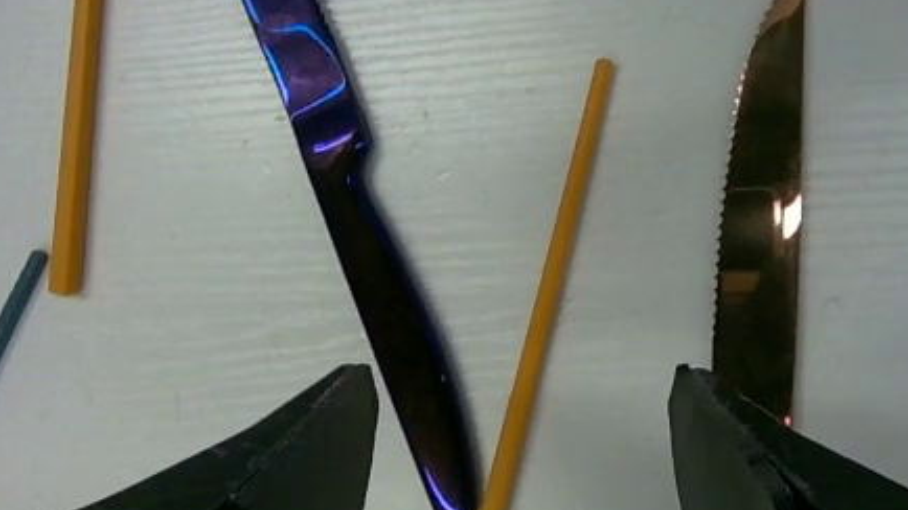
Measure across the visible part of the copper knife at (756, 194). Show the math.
Physical size ~ 1.8 cm
Endpoints: (725, 193), (803, 197)
Size in the image = sqrt((803 - 725)**2 + (197 - 193)**2) = 78 px
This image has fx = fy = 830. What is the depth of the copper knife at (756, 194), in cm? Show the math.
Distance = focal length * physical size / size in the image = 830 * 1.8 / 78 = 19.2 cm
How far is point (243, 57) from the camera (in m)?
0.220
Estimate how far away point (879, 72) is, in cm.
18.8
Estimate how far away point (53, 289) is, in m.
0.233
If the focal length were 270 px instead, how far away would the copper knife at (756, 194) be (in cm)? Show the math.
Distance = focal length * physical size / size in the image = 270 * 1.8 / 78 = 6.2 cm
